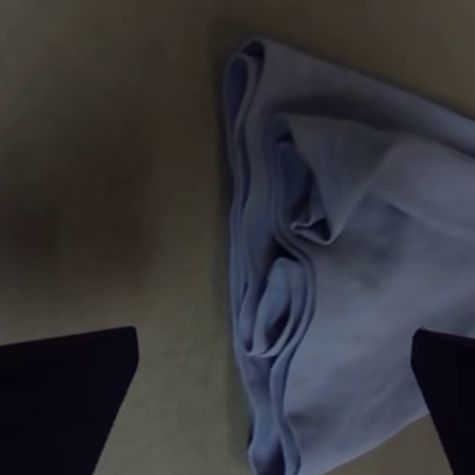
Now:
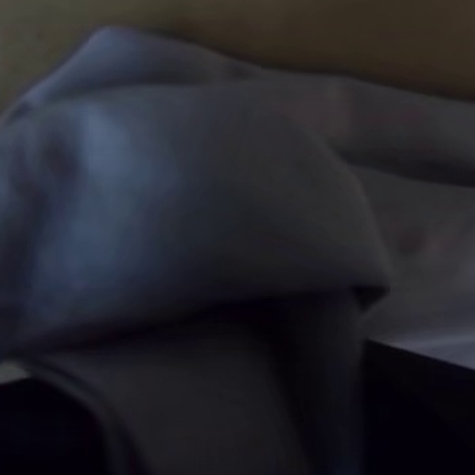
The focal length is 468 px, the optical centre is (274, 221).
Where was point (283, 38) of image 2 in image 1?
[416, 82]
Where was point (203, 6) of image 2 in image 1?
[390, 58]
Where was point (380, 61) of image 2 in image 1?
[446, 100]
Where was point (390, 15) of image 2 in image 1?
[449, 76]
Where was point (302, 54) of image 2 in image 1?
[422, 92]
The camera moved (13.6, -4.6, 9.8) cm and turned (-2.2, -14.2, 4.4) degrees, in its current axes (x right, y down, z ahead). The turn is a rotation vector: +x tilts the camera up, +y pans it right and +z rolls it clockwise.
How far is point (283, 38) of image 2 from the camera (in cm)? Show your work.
Match in image 1: (416, 82)
Lens distortion: too large to triangulate
Depth ≈ 13.2 cm
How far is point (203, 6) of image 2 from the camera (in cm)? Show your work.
Match in image 1: (390, 58)
Lens distortion: too large to triangulate
Depth ≈ 12.2 cm
